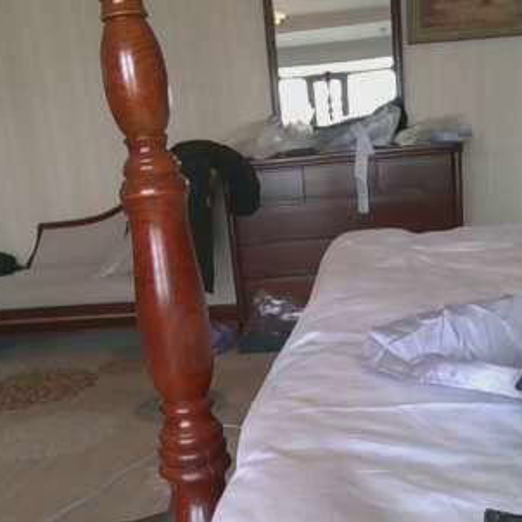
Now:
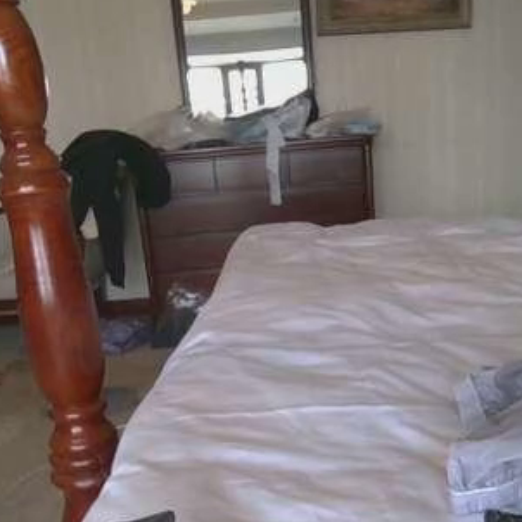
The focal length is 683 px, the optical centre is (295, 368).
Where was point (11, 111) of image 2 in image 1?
[137, 117]
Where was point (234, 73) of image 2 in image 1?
[320, 84]
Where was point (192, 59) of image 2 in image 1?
[282, 71]
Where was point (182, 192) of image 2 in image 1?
[270, 201]
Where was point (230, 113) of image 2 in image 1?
[317, 122]
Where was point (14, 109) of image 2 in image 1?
[140, 116]
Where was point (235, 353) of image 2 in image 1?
[347, 351]
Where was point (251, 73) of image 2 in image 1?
[337, 83]
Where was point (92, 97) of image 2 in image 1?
[186, 109]
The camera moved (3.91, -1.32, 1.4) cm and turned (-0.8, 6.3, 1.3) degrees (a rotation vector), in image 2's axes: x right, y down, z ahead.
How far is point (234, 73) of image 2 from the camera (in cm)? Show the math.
Same point in image 1: (320, 84)
Lens distortion: small
Without the rotation = (320, 84) rotated by (0.8, -6.3, -1.3) degrees = (238, 72)
Shift in x = 238 - 234 = 4 px, too small to triangulate
Estimated depth: about 358.0 cm
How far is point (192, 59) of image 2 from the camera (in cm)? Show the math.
Same point in image 1: (282, 71)
Lens distortion: small
Without the rotation = (282, 71) rotated by (0.8, -6.3, -1.3) degrees = (199, 58)
Shift in x = 199 - 192 = 7 px, too small to triangulate
Estimated depth: about 354.6 cm
